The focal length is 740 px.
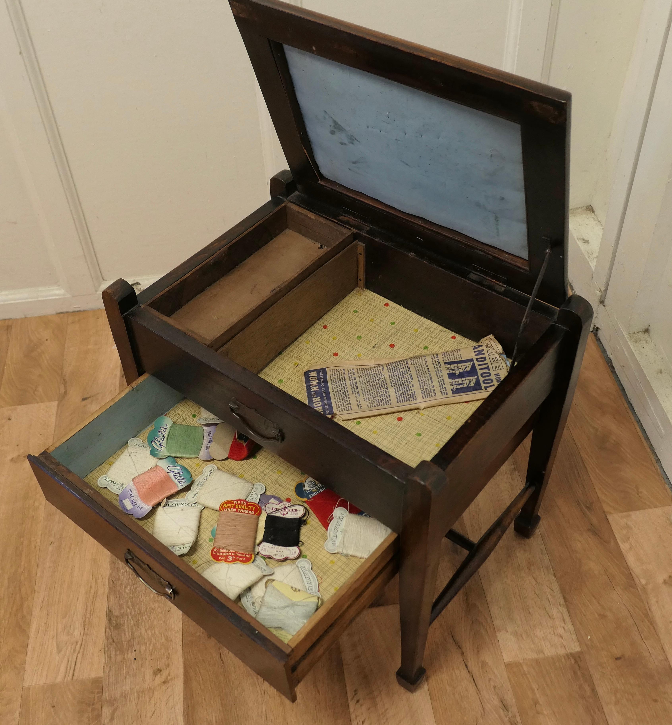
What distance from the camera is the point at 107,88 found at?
5.62 ft

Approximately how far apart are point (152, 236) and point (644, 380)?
4.32 ft

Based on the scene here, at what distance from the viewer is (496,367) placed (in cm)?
122

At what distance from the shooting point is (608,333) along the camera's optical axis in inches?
75.9

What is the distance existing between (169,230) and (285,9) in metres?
1.11

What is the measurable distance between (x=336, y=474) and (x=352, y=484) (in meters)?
0.03

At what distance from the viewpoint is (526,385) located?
3.48 feet

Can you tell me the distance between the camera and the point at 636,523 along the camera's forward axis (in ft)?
5.32

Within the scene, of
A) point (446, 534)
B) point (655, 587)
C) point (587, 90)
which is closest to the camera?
point (446, 534)

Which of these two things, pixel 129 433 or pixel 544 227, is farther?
pixel 129 433

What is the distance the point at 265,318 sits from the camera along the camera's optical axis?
1215 mm

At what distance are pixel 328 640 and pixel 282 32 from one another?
85 cm

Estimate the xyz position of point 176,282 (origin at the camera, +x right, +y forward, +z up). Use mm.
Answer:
(-264, 1229, 132)

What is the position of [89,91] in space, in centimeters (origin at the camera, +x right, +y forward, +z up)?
(-57, 171, 63)

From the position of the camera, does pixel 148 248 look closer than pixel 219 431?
No

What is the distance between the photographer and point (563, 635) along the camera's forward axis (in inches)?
57.3

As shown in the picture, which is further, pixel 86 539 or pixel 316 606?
pixel 86 539

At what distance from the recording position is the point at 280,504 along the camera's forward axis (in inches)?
47.1

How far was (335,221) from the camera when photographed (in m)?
1.33

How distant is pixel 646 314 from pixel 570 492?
1.58 feet

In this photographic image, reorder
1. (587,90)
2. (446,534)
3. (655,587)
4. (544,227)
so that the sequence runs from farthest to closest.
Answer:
1. (587,90)
2. (655,587)
3. (446,534)
4. (544,227)

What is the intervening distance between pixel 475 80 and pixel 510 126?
8 centimetres

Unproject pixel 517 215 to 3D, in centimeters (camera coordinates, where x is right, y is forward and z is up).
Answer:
(26, 104, 21)
